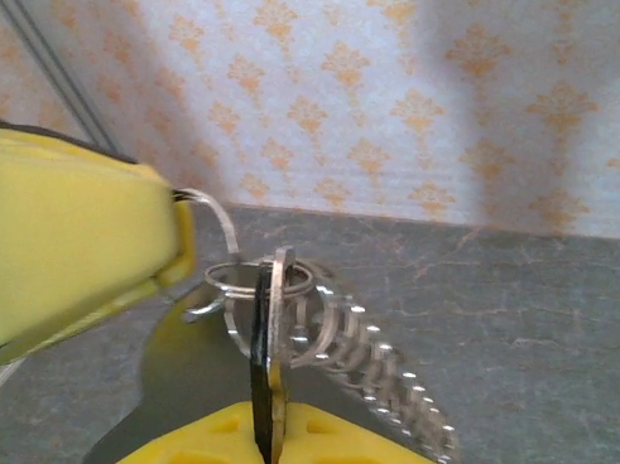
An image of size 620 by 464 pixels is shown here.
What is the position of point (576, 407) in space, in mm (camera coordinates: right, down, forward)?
(228, 151, 432)

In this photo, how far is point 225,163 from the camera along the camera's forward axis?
2.550 ft

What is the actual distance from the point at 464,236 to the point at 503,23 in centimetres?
25.4

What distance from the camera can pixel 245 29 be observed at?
58.4cm

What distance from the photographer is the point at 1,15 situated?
71.3cm

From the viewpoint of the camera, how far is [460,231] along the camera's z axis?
2.054ft

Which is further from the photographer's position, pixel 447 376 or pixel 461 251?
pixel 461 251

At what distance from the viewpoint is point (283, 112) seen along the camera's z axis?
2.130ft

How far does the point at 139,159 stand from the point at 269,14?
17.24 inches

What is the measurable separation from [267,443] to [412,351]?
46.9cm

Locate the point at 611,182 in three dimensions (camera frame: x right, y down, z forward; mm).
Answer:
(302, -50, 512)

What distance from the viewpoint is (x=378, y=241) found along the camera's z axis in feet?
2.160

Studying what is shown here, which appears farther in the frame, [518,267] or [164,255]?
[518,267]

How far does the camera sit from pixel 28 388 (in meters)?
0.649

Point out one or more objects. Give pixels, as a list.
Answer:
- keyring [378, 368]
- flat pale key [274, 313]

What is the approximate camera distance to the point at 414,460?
0.229 feet

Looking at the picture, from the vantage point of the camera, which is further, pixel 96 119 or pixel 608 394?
pixel 96 119

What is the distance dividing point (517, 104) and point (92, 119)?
673 mm
